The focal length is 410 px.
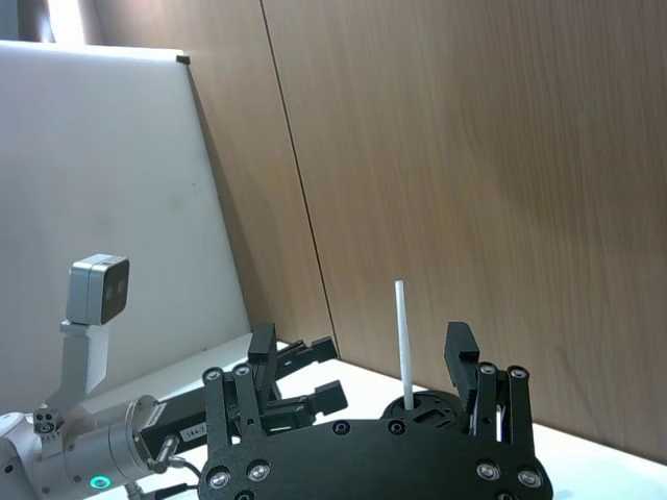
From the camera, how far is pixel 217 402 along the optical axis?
0.462 feet

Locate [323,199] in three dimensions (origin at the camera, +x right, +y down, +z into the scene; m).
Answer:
(-0.019, -0.080, 0.655)

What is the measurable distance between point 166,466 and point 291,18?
0.578 m

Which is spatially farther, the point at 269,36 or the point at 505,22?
the point at 269,36

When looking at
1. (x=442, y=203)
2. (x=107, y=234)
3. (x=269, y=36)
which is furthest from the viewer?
(x=107, y=234)

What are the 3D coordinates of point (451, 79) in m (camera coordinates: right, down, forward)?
(0.121, -0.178, 0.425)

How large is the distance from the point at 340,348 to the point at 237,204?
39.0 centimetres

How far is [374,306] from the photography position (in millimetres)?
634

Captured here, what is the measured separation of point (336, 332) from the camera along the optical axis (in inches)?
29.16

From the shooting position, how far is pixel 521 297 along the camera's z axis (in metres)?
0.435

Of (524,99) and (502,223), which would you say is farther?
(502,223)

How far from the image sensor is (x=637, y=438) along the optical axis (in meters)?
0.381

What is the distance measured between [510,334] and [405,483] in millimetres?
402

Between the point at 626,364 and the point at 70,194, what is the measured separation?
2.902 ft

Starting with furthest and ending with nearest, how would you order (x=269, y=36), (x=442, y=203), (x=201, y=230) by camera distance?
(x=201, y=230), (x=269, y=36), (x=442, y=203)

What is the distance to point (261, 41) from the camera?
2.174ft

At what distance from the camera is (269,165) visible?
2.457ft

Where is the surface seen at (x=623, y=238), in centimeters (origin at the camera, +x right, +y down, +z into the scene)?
(24.5, -1.0, 34.4)

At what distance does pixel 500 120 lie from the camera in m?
0.397

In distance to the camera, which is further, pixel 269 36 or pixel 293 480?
pixel 269 36

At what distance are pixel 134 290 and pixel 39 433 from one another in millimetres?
602

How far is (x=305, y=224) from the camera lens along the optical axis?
0.714m

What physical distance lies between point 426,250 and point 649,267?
0.235 metres
